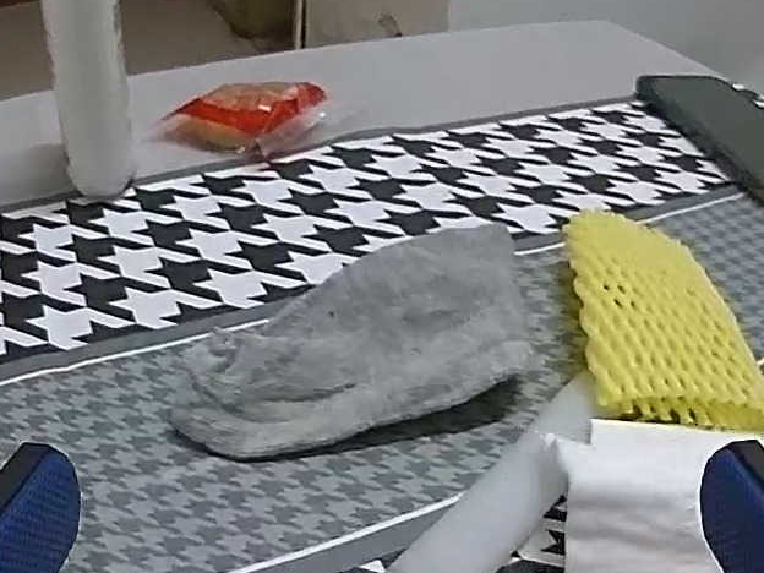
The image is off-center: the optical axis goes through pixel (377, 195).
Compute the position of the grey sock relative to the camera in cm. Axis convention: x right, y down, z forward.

(1.1, 3.5, 26.3)

